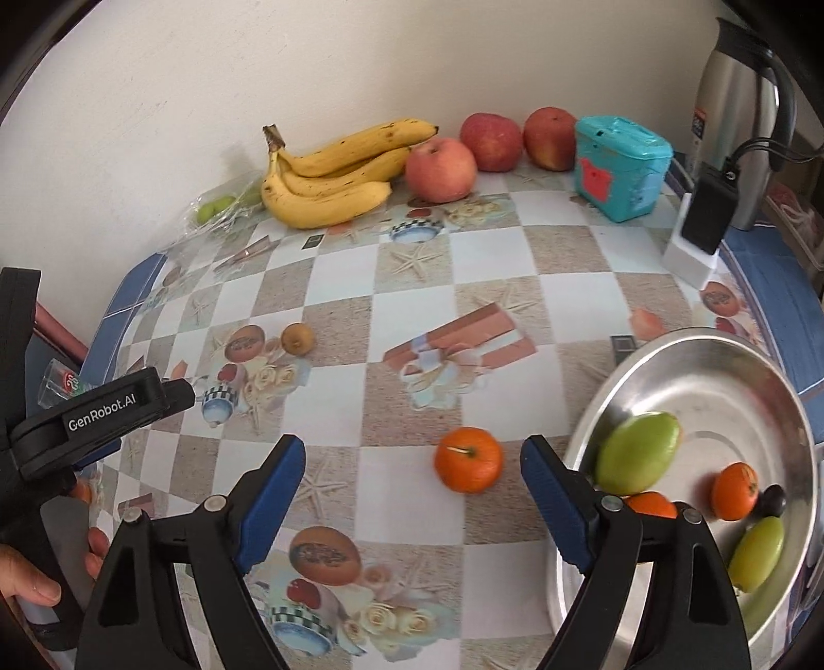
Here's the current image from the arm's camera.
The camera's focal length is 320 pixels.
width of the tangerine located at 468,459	4 cm
